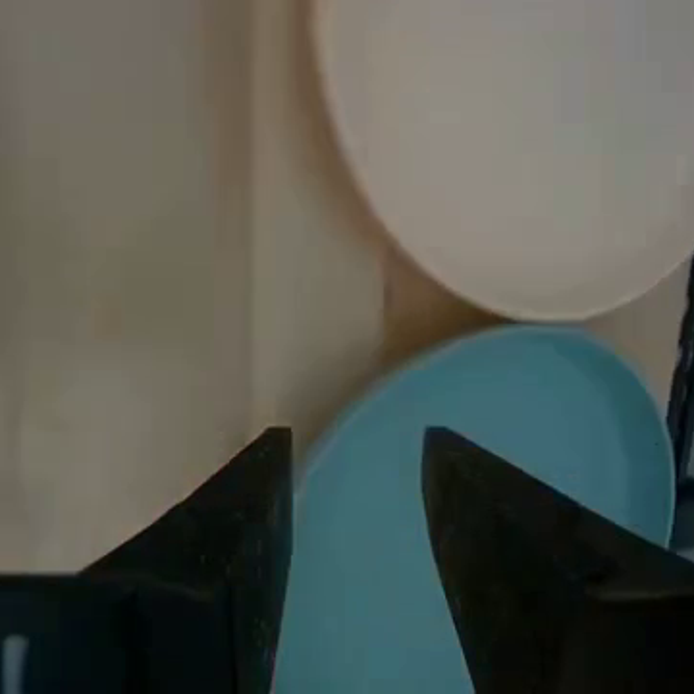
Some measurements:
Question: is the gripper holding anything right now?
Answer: No, there's nothing between its fingers.

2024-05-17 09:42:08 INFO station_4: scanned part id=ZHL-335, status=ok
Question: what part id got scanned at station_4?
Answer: The scanned part id was ZHL-335.

Question: Relative to where the hand is now, is the teal plate at (569,436) left or right?
Answer: right

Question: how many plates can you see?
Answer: two

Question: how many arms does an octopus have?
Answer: eight arms

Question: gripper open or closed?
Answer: it's open

